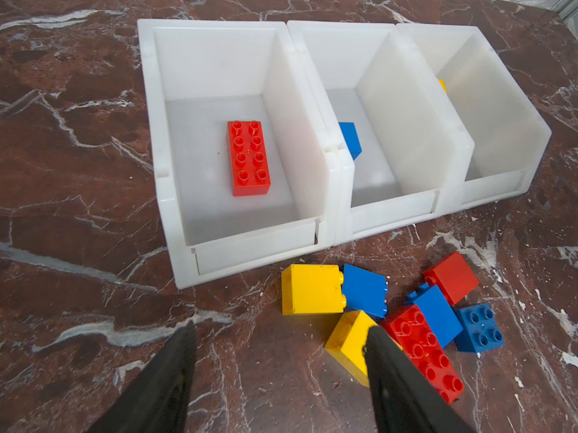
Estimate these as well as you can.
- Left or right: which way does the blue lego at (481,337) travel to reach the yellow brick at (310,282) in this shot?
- Left
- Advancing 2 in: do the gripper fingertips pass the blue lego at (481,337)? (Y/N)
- N
